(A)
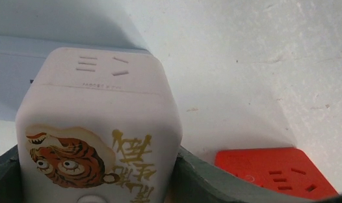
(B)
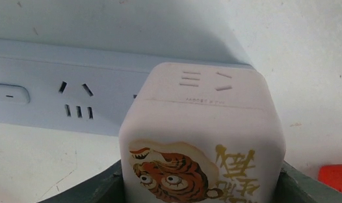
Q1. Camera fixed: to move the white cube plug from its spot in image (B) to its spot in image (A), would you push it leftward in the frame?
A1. yes

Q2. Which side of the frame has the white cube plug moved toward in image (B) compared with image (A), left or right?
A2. right

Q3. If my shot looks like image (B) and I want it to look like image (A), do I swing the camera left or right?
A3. right

